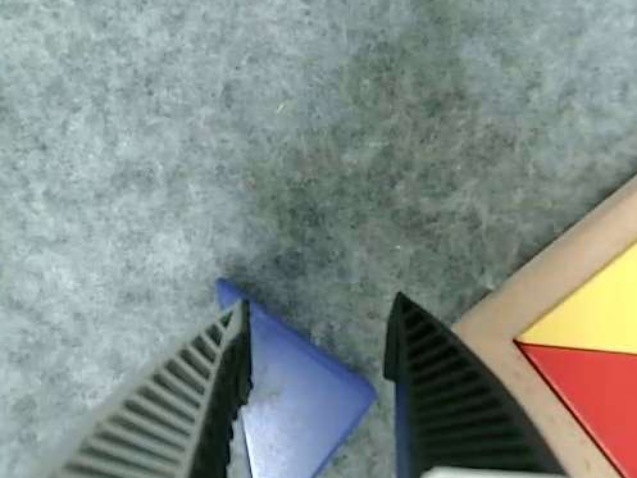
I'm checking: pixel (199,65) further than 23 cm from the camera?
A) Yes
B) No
B
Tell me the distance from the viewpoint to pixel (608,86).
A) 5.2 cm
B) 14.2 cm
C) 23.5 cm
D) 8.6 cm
B
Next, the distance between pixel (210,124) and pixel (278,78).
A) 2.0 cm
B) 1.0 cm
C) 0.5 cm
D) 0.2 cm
A
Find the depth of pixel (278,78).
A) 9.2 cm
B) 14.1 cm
B
